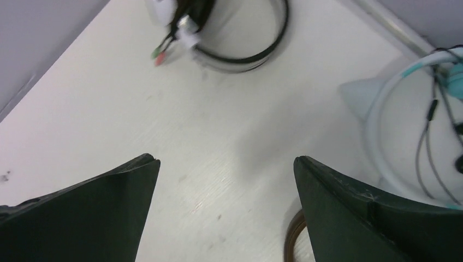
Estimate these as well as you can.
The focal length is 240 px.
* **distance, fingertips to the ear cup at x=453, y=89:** 28.3 centimeters
